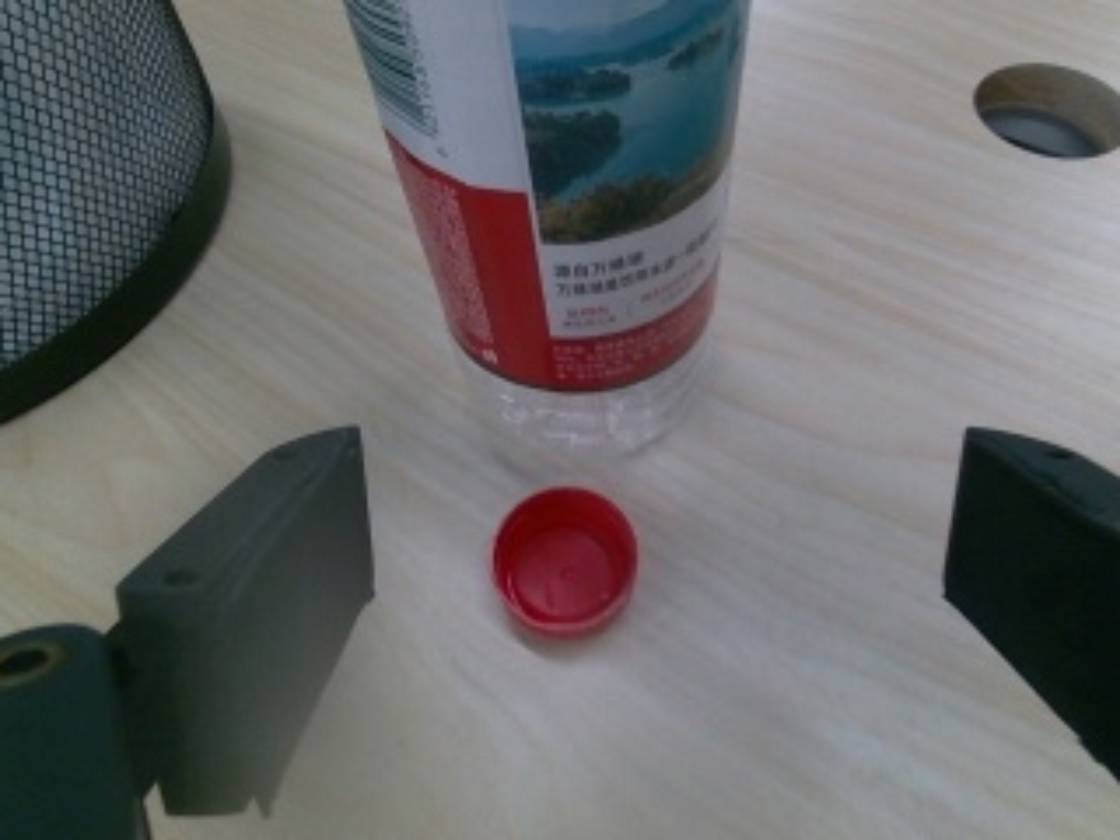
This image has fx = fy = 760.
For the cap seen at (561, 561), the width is 3.3 cm.
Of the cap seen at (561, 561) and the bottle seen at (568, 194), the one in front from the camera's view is the bottle.
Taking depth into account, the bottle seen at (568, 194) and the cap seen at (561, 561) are 8.9 cm apart.
